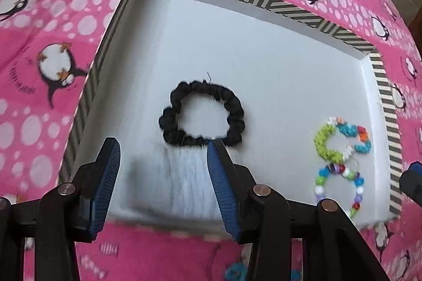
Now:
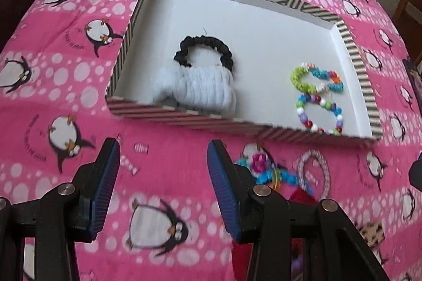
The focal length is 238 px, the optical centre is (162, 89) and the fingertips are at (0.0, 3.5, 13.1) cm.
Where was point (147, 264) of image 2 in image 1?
out of view
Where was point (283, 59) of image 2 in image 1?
[308, 111]
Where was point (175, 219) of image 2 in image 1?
out of view
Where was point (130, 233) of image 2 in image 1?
out of view
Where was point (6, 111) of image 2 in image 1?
out of view
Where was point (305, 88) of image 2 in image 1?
[329, 156]
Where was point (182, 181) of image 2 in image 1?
out of view
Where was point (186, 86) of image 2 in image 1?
[172, 191]
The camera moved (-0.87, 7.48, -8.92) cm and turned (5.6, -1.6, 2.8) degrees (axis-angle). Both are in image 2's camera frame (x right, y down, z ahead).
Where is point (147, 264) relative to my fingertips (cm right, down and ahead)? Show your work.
In image 1: out of view, so can't triangulate
Depth by eye ≈ 16.0 cm
Right of the camera ≈ -1.2 cm
Down from the camera ≈ 14.7 cm
From the fingertips = (right, down, depth) - fingertips = (-1.2, 14.7, 16.0) - (0.0, 3.5, 13.1) = (-1.2, 11.2, 2.9) cm
If I closed now, would that point be between the fingertips? no
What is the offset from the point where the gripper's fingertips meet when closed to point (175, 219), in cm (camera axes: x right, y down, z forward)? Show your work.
In image 1: out of view, so can't triangulate
Depth by eye ≈ 18.4 cm
Right of the camera ≈ 1.2 cm
Down from the camera ≈ 11.3 cm
From the fingertips = (right, down, depth) - fingertips = (1.2, 11.3, 18.4) - (0.0, 3.5, 13.1) = (1.2, 7.8, 5.3) cm
If I closed now, would that point be between the fingertips? no
